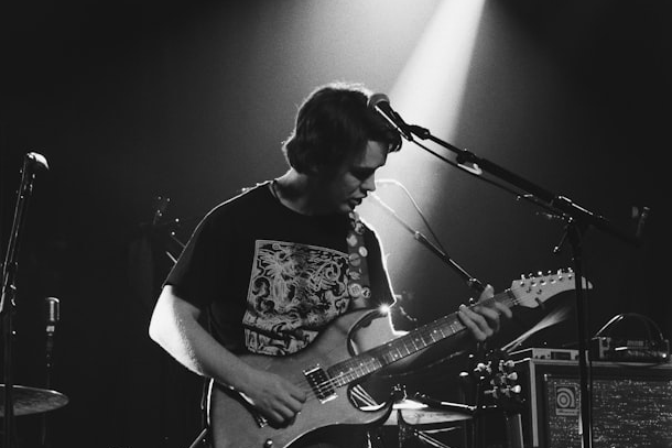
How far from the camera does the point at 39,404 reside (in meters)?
5.33

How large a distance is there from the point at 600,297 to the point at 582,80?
156cm

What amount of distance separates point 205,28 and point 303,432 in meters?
5.08

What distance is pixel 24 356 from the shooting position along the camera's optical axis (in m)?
6.72

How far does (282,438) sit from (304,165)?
80 centimetres

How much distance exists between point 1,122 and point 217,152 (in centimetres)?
144

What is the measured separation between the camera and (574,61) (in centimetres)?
752

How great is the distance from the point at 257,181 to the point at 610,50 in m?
2.56

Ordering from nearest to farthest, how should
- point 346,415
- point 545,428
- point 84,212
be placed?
point 346,415 < point 545,428 < point 84,212

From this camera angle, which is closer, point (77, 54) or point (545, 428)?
point (545, 428)

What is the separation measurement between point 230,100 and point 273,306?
4.56 m

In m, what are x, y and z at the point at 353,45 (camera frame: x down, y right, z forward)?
(-1.24, 0.12, 7.59)

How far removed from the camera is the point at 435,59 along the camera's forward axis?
24.8 feet

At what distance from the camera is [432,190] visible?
7351 mm

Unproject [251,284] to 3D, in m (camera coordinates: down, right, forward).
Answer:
(0.17, -0.24, 3.07)

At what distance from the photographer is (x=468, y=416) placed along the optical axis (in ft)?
16.6

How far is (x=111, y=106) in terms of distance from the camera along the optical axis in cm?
733

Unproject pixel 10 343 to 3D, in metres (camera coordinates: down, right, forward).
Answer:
(0.42, -1.13, 3.73)

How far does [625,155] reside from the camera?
7.37 metres

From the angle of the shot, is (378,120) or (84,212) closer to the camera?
(378,120)

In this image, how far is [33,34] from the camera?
729 cm

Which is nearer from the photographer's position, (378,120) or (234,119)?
(378,120)

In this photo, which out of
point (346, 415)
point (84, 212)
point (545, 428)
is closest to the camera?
point (346, 415)
